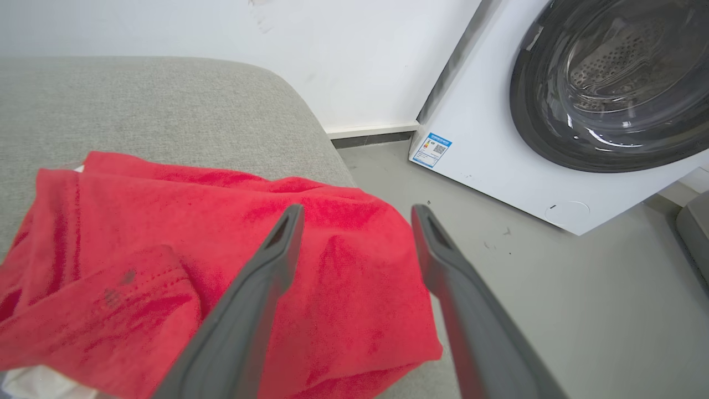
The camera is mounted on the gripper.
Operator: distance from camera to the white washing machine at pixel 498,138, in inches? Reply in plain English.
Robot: Looking through the camera, the white washing machine at pixel 498,138 is about 28.6 inches away.
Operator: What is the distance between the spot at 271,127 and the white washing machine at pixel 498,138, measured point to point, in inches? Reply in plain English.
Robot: The 3D distance between the spot at 271,127 and the white washing machine at pixel 498,138 comes to 26.3 inches.
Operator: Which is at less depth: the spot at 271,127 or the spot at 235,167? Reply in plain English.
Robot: Between the spot at 271,127 and the spot at 235,167, the one that comes first in depth is the spot at 235,167.
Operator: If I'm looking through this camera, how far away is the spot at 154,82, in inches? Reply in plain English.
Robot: Looking through the camera, the spot at 154,82 is about 9.9 inches away.
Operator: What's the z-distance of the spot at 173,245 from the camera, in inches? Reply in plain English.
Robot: The z-distance from the camera to the spot at 173,245 is 5.1 inches.
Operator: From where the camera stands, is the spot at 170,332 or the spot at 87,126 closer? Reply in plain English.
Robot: Looking at the spot at 170,332 and the spot at 87,126, the camera sits closer to the spot at 170,332.
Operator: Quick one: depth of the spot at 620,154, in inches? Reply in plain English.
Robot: The camera sees the spot at 620,154 at a depth of 24.6 inches.
